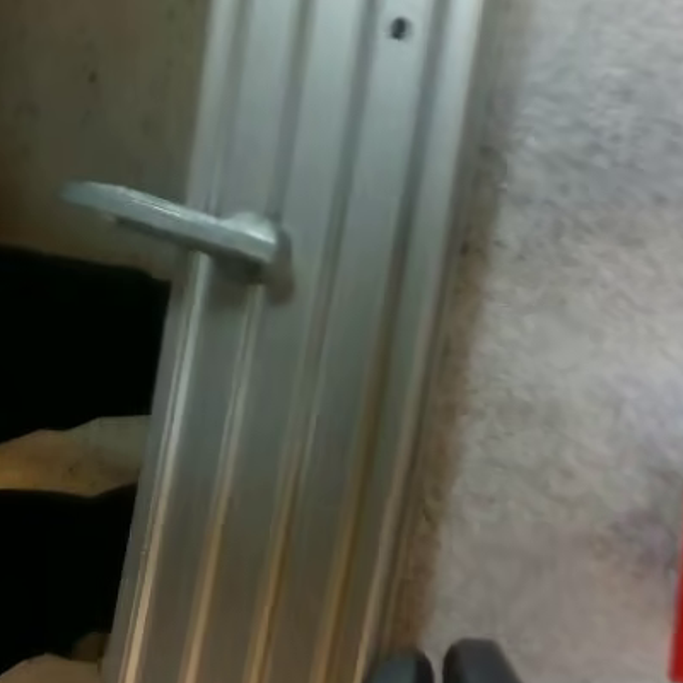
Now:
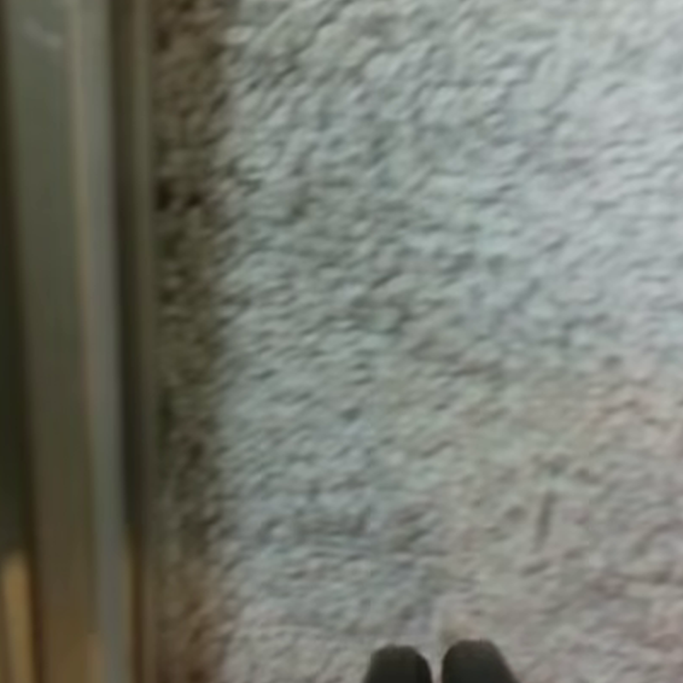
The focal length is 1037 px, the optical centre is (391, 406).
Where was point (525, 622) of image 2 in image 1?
[600, 453]
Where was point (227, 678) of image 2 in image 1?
[445, 486]
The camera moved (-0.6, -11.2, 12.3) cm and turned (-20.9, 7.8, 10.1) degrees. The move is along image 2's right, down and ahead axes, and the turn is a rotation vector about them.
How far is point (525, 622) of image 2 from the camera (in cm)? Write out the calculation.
In image 1: (600, 453)
Lens distortion: small
Corrected for the turn = (600, 453) rotated by (20.9, -7.8, -10.1) degrees = (434, 40)
Disparity in y = 40 - 622 = -582 px
Pixels from centre = 40 - 406 = -366 px
Depth = (focal length × move down - pixels from centre × move ahead) / disparity = (1037 × (-11.2) - (-366) × 12.3) / (-582) = (-11614.4 - (-4501.8)) / (-582) = -7112.6 / (-582) = 12.2 cm
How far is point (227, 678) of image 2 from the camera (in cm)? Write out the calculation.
In image 1: (445, 486)
Lens distortion: small
Corrected for the turn = (445, 486) rotated by (20.9, -7.8, -10.1) degrees = (281, 102)
Disparity in y = 102 - 678 = -576 px
Pixels from centre = 102 - 406 = -304 px
Depth = (focal length × move down - pixels from centre × move ahead) / disparity = (1037 × (-11.2) - (-304) × 12.3) / (-576) = (-11614.4 - (-3739.2)) / (-576) = -7875.2 / (-576) = 13.7 cm
